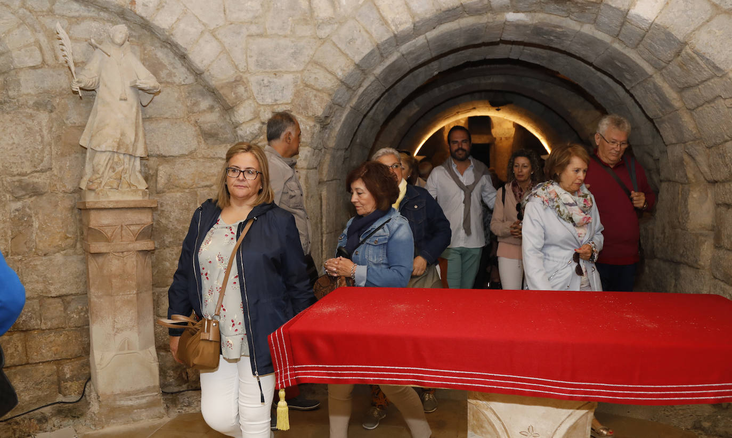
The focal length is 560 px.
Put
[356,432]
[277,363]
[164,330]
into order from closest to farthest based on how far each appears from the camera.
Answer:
[277,363], [356,432], [164,330]

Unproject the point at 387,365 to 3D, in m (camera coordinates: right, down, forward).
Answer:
(0.07, 0.47, 1.80)

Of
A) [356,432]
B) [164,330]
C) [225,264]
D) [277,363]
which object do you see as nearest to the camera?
[277,363]

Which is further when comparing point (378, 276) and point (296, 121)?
point (296, 121)

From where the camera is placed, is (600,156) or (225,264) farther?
(600,156)

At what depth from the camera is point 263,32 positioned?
3688 millimetres

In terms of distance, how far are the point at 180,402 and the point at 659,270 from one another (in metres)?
3.69

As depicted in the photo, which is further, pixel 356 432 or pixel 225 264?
pixel 356 432

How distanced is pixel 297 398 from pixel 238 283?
5.06 ft

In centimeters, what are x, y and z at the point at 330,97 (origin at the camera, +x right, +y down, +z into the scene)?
(-24, -83, 382)

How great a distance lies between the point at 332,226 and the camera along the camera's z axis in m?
4.44

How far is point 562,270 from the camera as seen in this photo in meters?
2.71

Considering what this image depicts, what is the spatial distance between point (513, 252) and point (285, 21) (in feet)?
7.22

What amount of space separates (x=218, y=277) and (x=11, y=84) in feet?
7.73

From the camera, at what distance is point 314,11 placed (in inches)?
145

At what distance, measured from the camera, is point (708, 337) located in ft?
5.68

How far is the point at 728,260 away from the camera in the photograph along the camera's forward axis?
3.44 m

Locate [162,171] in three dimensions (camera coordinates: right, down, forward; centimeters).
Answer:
(-141, -33, 384)

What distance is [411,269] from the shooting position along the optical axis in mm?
2607

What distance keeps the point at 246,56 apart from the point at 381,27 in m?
0.92

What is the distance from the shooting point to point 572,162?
2.77m

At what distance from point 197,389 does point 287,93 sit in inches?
84.6

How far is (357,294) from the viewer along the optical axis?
2363 mm
